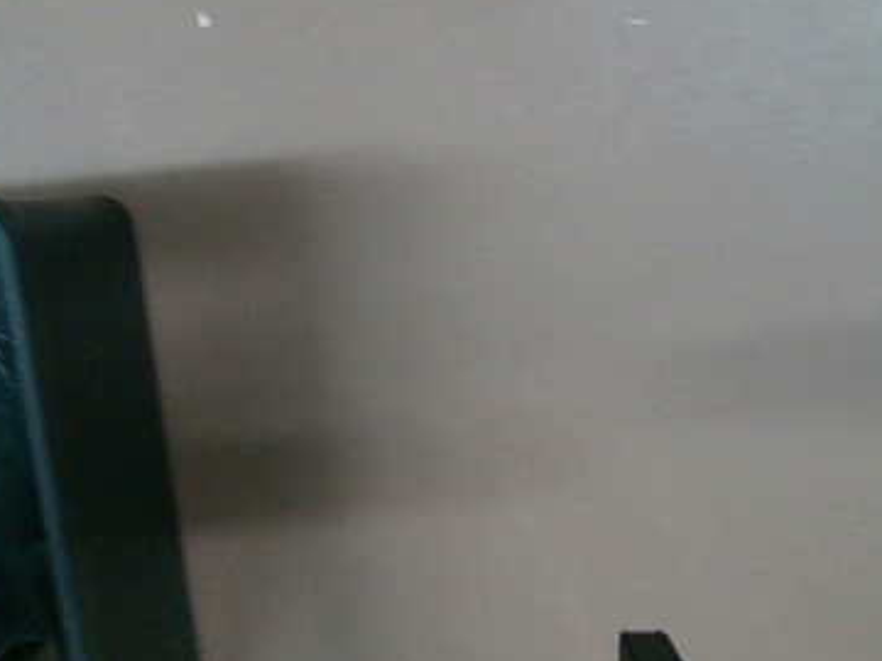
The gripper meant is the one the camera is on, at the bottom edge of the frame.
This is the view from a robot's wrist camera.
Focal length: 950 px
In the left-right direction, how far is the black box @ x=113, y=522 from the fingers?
6.8cm to the left.

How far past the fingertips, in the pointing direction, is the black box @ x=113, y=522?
Around 9.7cm.

